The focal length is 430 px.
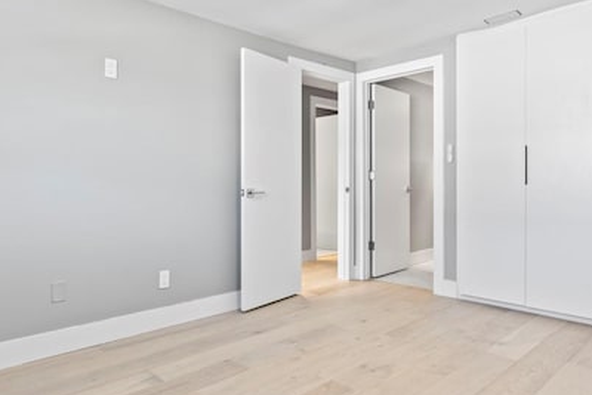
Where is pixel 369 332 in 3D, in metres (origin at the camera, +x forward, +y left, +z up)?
(2.97, -0.47, -0.90)

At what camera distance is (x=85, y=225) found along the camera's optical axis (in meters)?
2.54

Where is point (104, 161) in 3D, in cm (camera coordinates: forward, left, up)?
(262, 123, 23)

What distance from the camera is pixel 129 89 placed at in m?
2.74

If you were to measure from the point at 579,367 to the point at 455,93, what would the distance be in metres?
2.24

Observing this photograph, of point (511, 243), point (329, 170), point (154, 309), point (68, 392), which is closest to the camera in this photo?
point (68, 392)

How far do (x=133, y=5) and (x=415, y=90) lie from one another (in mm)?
3795

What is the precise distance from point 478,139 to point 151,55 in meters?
2.67

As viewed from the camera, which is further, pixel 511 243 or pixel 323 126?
pixel 323 126

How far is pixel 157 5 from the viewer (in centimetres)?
287

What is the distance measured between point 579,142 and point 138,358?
327 cm

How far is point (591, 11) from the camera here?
3.17 meters

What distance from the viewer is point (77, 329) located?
251cm

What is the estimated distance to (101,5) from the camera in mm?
2585

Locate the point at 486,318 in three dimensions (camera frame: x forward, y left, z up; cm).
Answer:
(336, -137, -88)

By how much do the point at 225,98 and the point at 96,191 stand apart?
1.27 m

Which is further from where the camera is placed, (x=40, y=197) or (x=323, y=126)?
(x=323, y=126)

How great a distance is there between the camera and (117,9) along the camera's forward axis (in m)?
2.66

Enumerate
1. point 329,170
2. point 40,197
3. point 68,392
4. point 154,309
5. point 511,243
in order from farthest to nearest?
point 329,170 > point 511,243 > point 154,309 > point 40,197 > point 68,392

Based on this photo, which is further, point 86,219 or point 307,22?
point 307,22

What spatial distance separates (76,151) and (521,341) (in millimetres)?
3023

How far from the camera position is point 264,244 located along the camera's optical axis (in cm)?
351

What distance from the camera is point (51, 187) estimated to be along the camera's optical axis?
2.38m
